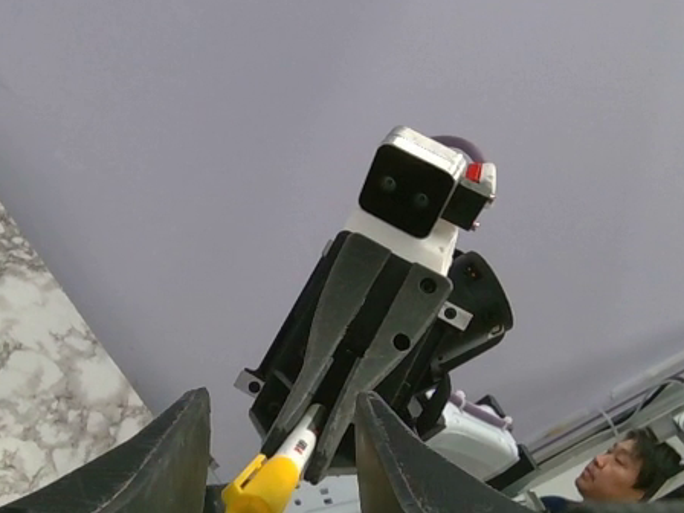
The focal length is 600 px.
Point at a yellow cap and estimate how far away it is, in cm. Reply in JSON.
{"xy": [258, 495], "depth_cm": 13.4}
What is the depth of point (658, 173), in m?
0.71
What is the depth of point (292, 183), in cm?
75.3
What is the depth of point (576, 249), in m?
0.74
